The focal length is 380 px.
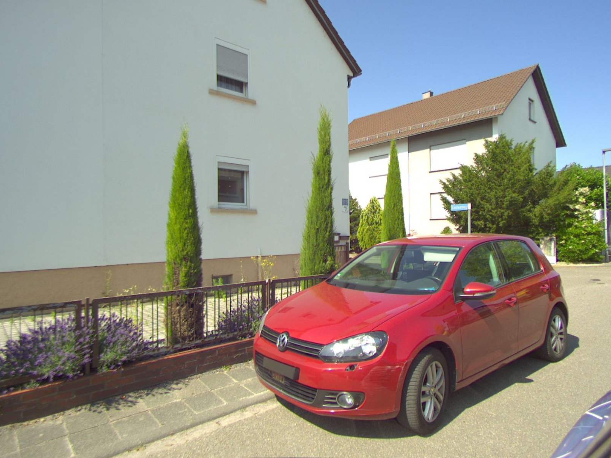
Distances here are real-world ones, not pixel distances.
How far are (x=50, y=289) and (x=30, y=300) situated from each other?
0.32 metres

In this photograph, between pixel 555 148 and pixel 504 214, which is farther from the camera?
pixel 555 148

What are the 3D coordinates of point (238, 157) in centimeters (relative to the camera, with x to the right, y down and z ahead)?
(-165, -168, 923)

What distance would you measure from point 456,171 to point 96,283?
55.6ft

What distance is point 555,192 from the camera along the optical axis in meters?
17.3

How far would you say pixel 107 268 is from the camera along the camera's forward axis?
23.7ft

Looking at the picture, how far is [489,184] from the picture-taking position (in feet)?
59.3

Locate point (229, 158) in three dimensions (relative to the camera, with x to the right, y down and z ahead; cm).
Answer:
(-183, -164, 907)

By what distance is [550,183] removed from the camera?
1665cm

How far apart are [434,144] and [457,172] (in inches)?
90.0

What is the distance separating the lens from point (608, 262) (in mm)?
16417

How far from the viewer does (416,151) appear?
2349 centimetres

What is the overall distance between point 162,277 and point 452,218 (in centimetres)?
1595

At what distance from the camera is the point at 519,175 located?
53.6 ft

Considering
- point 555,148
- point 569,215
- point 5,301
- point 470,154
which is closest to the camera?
point 5,301

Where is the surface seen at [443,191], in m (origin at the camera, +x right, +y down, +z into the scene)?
(8.04, -2.10, 22.30)

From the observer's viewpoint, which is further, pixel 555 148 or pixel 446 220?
pixel 555 148

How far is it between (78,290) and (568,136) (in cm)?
3031

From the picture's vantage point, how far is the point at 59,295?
669cm

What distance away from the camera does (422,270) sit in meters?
5.56

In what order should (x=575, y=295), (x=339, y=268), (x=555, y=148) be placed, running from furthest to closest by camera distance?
(x=555, y=148) > (x=575, y=295) > (x=339, y=268)

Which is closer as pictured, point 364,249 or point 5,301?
point 364,249

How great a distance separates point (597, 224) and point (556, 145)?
1148 cm
